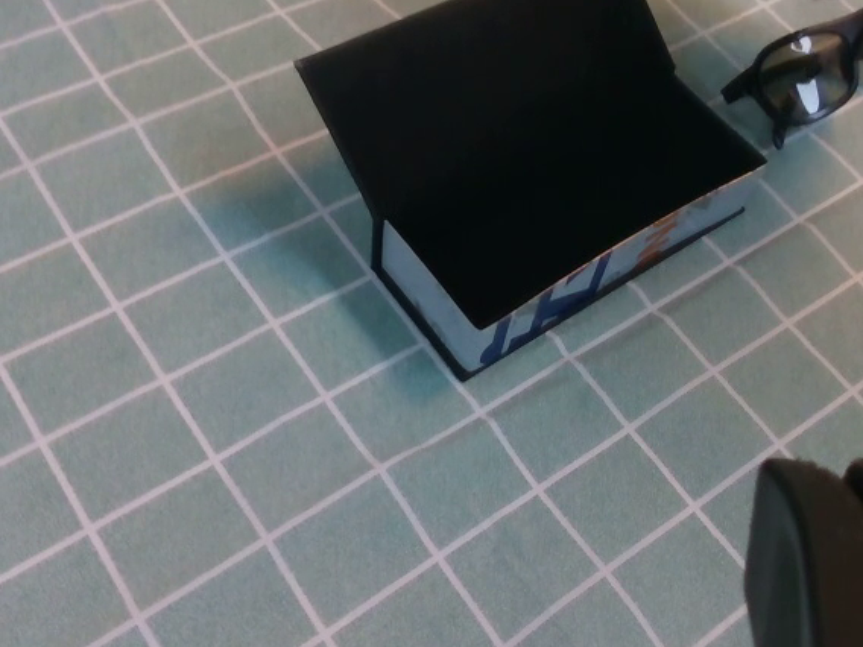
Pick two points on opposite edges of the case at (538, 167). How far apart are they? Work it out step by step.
Actual size ≈ 13.0 cm
Edges: (440, 5), (613, 289)
Apparent size = √((613 − 440)² + (289 − 5)²) = 333 px
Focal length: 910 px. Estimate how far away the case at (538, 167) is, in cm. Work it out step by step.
Distance = focal length × actual size ÷ apparent size = 910 × 13.0 ÷ 333 = 35.5 cm
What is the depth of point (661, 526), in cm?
33.4
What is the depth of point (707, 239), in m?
0.401
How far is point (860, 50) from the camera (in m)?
0.455
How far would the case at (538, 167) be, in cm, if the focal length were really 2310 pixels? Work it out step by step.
Distance = focal length × actual size ÷ apparent size = 2310 × 13.0 ÷ 333 = 90.2 cm
